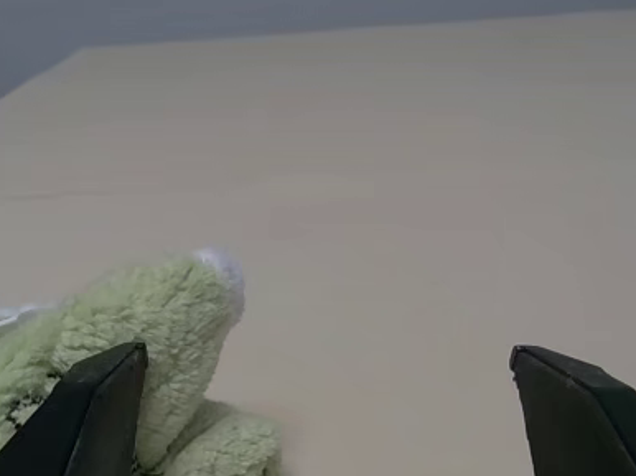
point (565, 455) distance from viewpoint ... 10.0cm.
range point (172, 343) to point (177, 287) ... 1.1cm.
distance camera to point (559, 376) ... 10.5cm.
